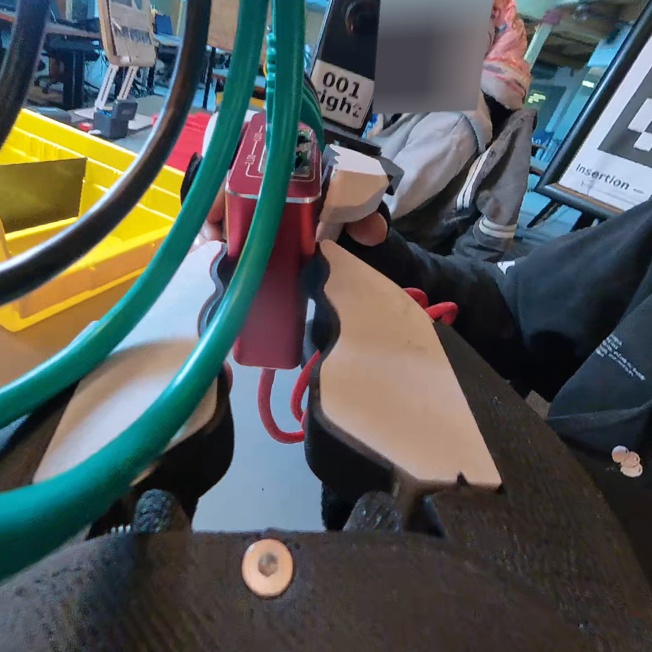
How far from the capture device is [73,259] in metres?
0.068

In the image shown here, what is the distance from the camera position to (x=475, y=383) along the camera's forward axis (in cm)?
8.6

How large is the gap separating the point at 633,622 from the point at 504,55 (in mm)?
1123

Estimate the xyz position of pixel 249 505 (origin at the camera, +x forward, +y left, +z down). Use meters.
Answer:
(0.262, 0.048, 0.104)

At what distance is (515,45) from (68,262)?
1.137 m

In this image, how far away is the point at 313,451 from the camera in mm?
80

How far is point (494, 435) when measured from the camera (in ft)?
0.252

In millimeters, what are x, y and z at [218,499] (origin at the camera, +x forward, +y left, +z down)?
(257, 66, 100)

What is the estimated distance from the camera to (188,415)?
7.0 centimetres

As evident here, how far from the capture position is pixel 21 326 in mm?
298

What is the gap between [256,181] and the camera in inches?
4.07

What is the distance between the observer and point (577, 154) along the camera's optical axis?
66.1 cm

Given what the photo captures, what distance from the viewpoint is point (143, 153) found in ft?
0.252

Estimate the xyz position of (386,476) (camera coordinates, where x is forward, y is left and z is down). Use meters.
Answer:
(0.069, -0.008, 0.022)
